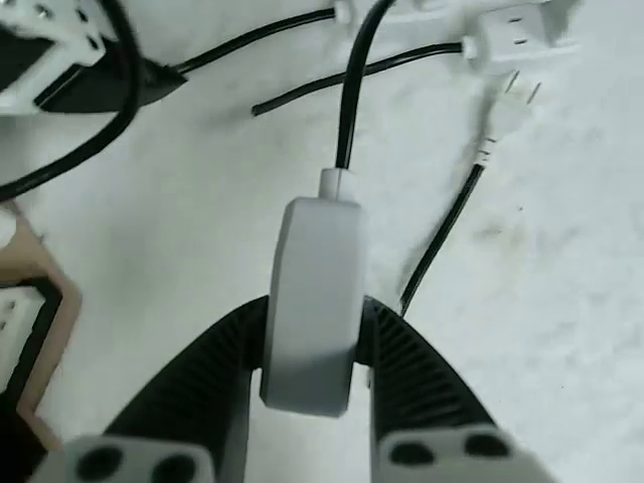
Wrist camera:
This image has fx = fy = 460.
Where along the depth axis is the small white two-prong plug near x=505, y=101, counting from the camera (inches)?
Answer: Approximately 9.6 in.
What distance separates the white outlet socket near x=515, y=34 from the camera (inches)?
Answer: 9.5 in.
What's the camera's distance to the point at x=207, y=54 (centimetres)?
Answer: Roughly 23.3 cm.
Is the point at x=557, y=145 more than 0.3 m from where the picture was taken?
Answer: Nope.
